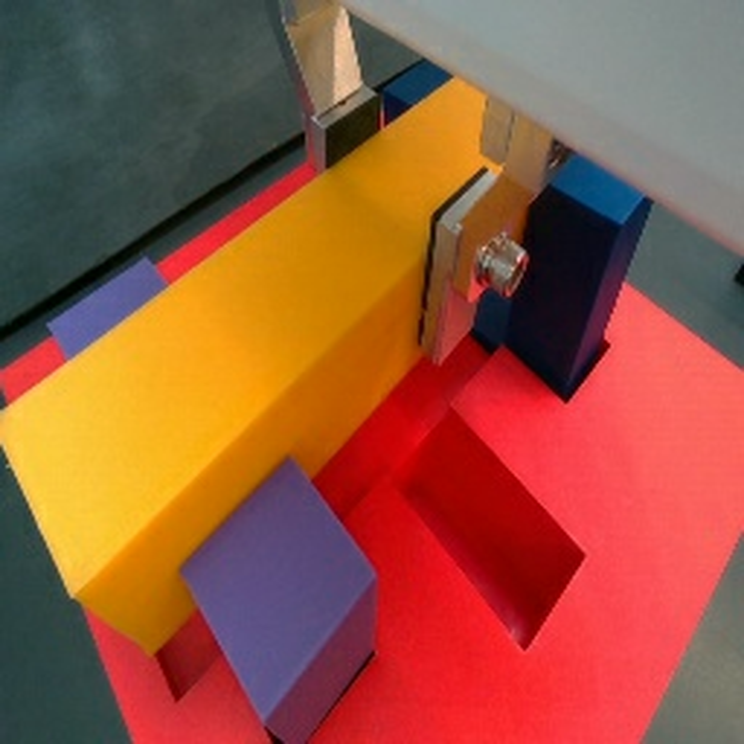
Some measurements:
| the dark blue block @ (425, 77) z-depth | 7 inches |
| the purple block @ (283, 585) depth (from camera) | 4 inches |
